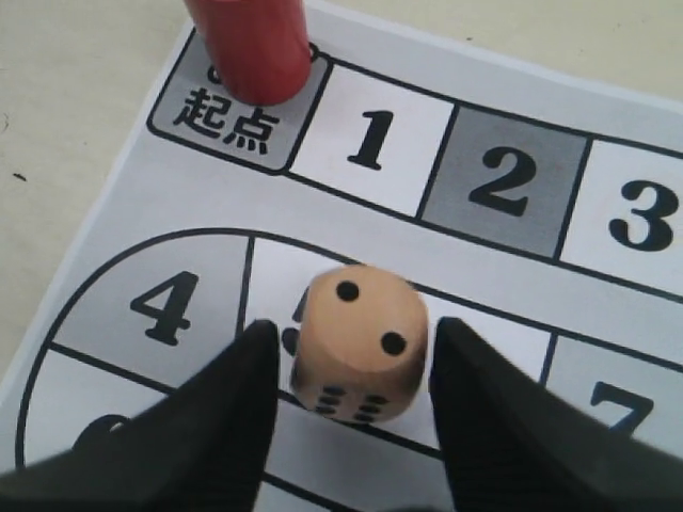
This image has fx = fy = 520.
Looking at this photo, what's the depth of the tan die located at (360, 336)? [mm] I'd say 106 millimeters.
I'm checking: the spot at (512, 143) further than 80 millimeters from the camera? Yep.
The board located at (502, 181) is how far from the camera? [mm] 177 millimeters from the camera.
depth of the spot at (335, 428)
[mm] It's roughly 158 millimeters from the lens.
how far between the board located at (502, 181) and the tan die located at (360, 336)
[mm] Best guess: 95 millimeters.
